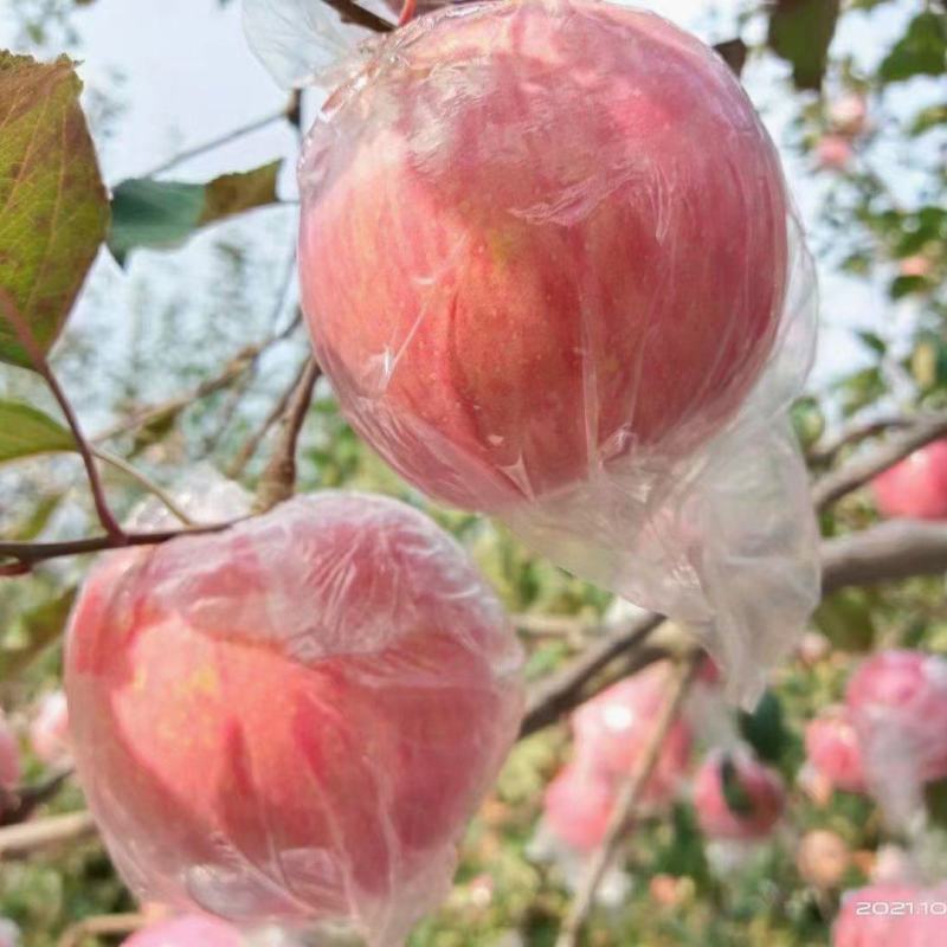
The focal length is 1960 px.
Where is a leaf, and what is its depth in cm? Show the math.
Pixel: (182, 207)
Edge pixels: (111, 227), (275, 181)
Span in the image = sqrt((275 - 111)^2 + (227 - 181)^2) = 170 px
Actual span ≈ 4.6 cm
Distance from the camera = focal length * actual span / span in the image = 1960 * 4.6 / 170 = 53.0 cm
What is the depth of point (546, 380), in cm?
42.4
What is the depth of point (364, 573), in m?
0.502
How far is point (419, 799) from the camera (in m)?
0.491
